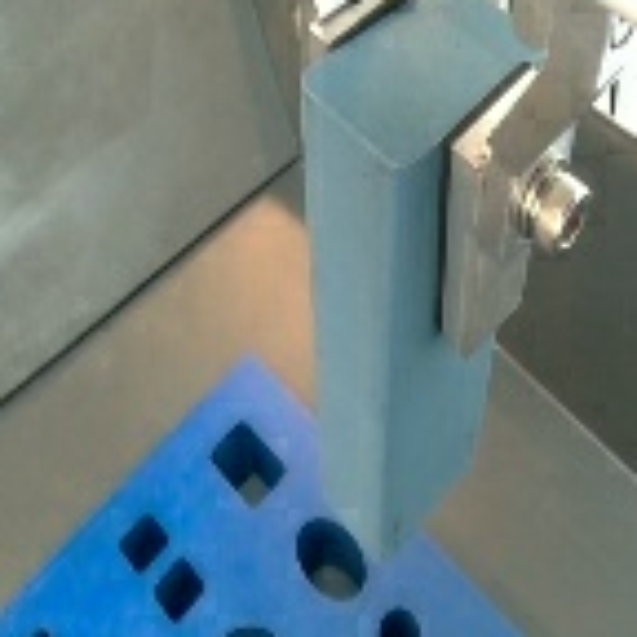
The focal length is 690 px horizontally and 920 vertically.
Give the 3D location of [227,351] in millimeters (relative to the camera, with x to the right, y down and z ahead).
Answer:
(-67, 19, 525)

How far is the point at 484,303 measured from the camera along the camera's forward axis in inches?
5.31

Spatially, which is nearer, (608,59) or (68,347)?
(608,59)

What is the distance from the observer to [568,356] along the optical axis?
0.46m

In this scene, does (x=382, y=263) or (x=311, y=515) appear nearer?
(x=382, y=263)

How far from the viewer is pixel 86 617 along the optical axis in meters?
0.38

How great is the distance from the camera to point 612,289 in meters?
0.42

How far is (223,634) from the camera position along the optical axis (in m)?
0.37

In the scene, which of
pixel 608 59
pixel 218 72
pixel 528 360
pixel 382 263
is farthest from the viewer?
pixel 218 72

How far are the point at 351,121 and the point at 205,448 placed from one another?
0.33 meters

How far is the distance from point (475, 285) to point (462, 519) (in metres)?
0.33

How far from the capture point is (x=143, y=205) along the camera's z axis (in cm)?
56.2

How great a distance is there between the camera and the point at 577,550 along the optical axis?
422 millimetres

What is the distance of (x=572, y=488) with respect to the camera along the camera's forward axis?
443 millimetres

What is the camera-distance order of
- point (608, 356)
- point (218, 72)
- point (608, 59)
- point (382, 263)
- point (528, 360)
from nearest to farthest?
point (608, 59) → point (382, 263) → point (608, 356) → point (528, 360) → point (218, 72)

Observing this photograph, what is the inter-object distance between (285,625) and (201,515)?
7.4 centimetres

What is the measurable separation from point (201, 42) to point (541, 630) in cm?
42.7

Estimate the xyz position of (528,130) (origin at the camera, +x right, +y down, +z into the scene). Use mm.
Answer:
(34, -22, 110)

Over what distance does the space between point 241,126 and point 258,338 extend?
0.495 feet

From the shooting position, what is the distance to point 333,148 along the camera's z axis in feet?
0.41

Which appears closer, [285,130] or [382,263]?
[382,263]

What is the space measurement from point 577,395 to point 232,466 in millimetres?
238

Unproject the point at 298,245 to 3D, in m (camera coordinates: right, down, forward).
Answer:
(-0.015, -0.044, 0.573)
